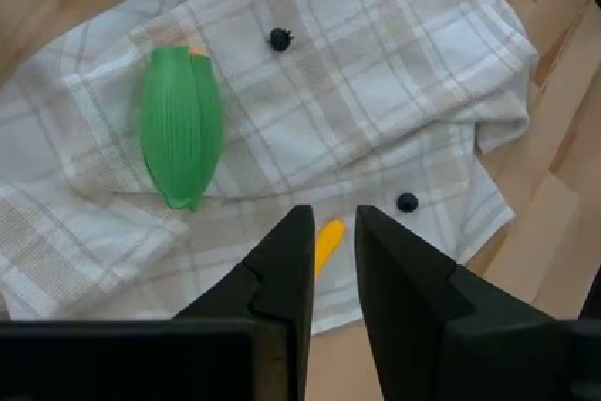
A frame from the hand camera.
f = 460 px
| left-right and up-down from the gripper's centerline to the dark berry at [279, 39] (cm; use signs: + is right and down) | -2.4, -2.1 |
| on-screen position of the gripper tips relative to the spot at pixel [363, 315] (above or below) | above |
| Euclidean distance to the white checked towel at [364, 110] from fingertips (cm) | 22.7 |
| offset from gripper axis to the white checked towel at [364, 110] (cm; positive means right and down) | 3.5, 3.1 |
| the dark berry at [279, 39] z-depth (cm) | 29.8 |
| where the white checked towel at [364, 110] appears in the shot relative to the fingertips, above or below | above |
